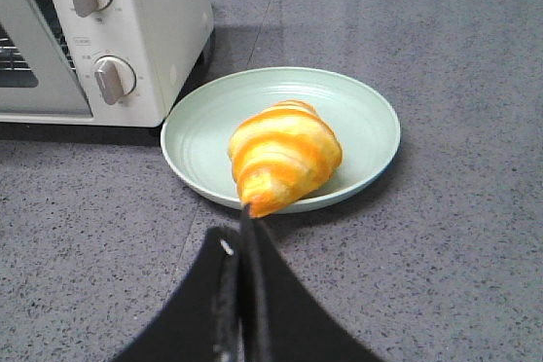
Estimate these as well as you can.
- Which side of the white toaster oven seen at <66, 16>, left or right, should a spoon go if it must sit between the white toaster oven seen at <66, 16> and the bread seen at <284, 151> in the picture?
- right
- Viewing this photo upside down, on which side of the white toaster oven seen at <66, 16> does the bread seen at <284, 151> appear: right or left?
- left
